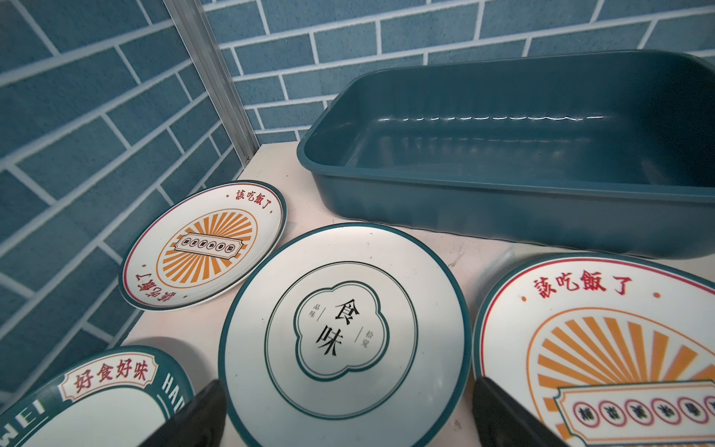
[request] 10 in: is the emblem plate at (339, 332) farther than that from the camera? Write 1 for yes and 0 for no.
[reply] 0
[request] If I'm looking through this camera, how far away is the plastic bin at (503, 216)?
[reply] 7.7 in.
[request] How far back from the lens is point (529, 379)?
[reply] 6.2 in.
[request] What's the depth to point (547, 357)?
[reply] 6.4 in.
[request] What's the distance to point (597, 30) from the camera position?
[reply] 11.9 in.
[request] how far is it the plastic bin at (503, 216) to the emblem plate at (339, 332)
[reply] 6.1 in.
